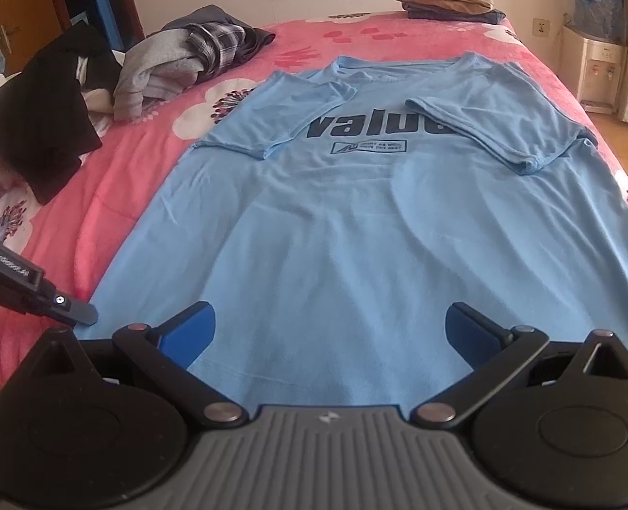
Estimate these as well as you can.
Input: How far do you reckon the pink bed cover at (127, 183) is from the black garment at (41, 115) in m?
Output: Approximately 0.271 m
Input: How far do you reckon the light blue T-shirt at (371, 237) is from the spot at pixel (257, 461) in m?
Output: Approximately 0.226 m
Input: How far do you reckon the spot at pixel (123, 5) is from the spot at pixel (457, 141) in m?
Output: Approximately 2.327 m
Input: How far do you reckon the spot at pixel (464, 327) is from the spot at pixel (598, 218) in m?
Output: Approximately 0.205 m
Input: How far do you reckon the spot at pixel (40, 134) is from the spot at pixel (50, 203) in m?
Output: Approximately 0.137 m
